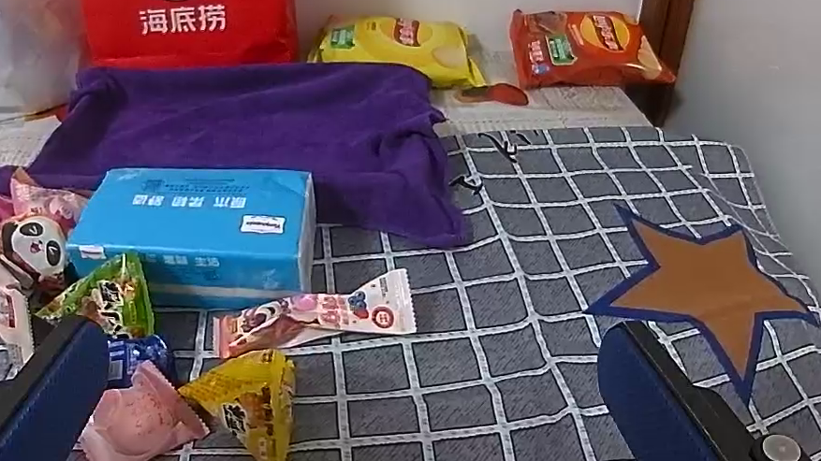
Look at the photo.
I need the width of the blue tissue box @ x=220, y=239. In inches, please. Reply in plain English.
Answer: The breadth of the blue tissue box @ x=220, y=239 is about 3.7in.
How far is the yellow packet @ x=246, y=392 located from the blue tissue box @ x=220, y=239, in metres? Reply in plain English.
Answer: Between the yellow packet @ x=246, y=392 and the blue tissue box @ x=220, y=239, the distance is 0.108m.
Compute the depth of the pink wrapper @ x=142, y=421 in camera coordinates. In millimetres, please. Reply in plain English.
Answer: The pink wrapper @ x=142, y=421 has a depth from the camera of 259mm.
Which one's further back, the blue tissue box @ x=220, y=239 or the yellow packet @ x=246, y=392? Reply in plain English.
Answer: Comparing the blue tissue box @ x=220, y=239 with the yellow packet @ x=246, y=392, the object at greater depth is the blue tissue box.
